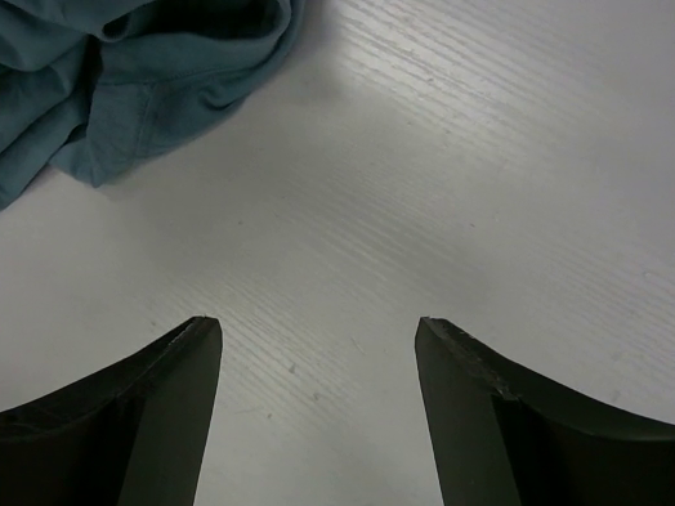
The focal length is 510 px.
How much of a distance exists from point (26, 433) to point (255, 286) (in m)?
0.190

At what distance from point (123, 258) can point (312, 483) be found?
15.4cm

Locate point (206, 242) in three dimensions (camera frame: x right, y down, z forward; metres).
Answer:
(-0.067, -0.005, 0.259)

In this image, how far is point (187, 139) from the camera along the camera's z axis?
0.258 metres

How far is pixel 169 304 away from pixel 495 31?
8.05 inches

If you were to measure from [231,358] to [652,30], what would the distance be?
23.5cm

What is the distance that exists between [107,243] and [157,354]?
19.2 cm

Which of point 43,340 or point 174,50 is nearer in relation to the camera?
point 174,50

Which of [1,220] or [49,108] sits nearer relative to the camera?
[49,108]

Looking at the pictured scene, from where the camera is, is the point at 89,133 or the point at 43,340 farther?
the point at 43,340

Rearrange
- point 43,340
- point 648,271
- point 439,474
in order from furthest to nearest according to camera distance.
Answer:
point 43,340, point 648,271, point 439,474

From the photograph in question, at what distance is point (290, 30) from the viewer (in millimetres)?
230

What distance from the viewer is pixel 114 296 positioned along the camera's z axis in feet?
0.894

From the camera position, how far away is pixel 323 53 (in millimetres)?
244

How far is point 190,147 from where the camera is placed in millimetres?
262

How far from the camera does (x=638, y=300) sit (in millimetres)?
209

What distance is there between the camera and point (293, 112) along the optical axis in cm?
24.8

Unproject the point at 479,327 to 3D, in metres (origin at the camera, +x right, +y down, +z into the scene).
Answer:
(0.062, 0.033, 0.224)

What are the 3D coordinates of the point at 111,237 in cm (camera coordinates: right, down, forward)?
(-12.4, -0.9, 27.3)

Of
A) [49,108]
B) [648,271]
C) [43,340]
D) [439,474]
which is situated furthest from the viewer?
[43,340]

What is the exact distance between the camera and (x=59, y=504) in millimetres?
59

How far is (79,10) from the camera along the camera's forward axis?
0.193m

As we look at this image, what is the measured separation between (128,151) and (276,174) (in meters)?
0.075
